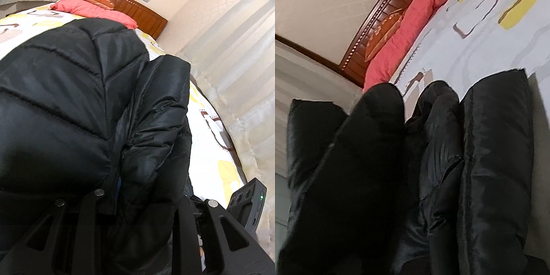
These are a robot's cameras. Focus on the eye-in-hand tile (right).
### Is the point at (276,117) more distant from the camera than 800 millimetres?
yes

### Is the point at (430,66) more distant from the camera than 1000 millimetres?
no

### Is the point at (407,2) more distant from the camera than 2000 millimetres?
no

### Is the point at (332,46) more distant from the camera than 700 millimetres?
yes

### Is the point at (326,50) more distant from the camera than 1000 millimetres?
yes

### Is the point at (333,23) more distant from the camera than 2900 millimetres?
no

